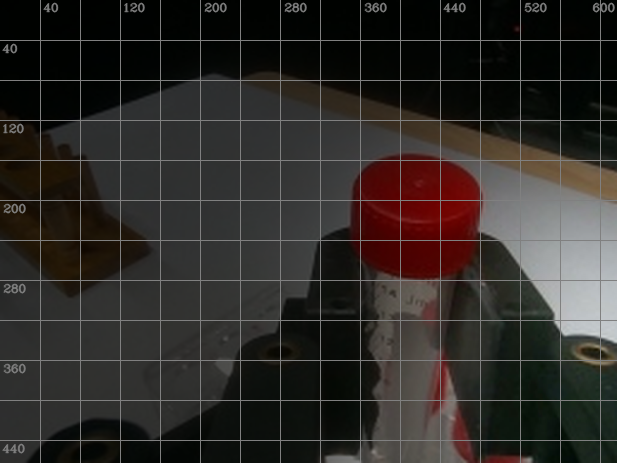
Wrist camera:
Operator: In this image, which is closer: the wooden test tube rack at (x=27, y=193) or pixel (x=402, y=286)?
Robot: pixel (x=402, y=286)
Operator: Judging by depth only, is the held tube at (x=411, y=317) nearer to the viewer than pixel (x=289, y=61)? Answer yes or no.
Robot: yes
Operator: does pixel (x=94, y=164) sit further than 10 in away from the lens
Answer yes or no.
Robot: yes
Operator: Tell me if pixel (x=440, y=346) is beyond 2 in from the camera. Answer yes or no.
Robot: yes
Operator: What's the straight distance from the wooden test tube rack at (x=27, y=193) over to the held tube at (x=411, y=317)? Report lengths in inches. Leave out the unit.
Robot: 12.6
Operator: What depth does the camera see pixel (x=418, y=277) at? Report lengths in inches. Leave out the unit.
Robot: 2.9
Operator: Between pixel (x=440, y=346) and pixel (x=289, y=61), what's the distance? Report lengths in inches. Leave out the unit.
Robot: 70.4
